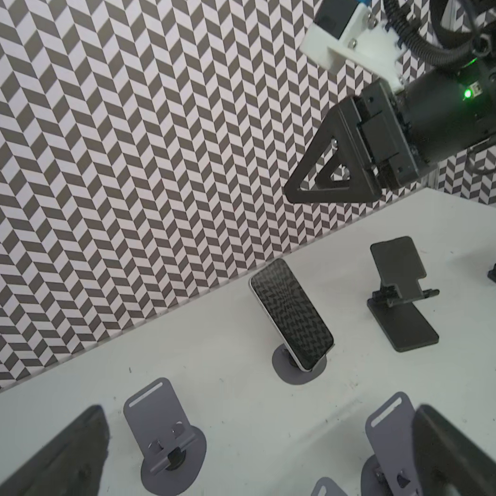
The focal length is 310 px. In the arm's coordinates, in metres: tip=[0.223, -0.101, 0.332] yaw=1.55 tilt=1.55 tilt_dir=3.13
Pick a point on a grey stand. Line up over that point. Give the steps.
Grey stand: pixel (286, 369)
Going straight down, the gripper lands: below the picture
Gap right in the picture ≈ -0.002 m
Gap up in the picture ≈ 0.273 m
Picture right, in the arm's axes = (cos(yaw), sin(yaw)) = (cos(1.55), sin(1.55)) = (0.021, 1.000)
Picture up, in the arm's axes = (-sin(yaw), cos(yaw)) = (-1.000, 0.021)
Move = gap right × picture right + gap up × picture up = -0.002 × (0.021, 1.000) + 0.273 × (-1.000, 0.021) = (-0.273, 0.004) m
Target = tip + move = (0.223, -0.101) + (-0.273, 0.004) = (-0.050, -0.097) m
Distance to move = √((-0.273)² + 0.004²) = 0.273 m
Lined up already (within 0.02 m)? 0.273 ≥ 0.02, so no
